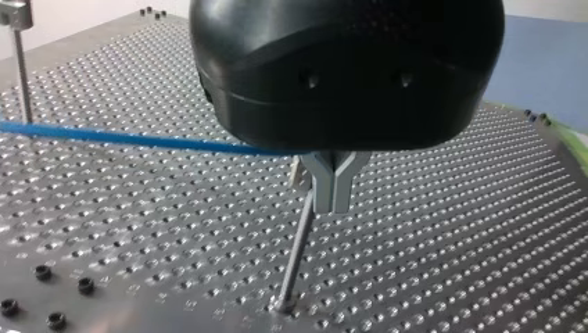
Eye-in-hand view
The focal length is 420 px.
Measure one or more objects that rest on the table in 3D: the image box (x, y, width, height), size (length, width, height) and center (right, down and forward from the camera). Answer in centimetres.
metal post: [272, 190, 43, 122], [1.5, 1.1, 9.0], [0.1, 6.2, 27.6] cm

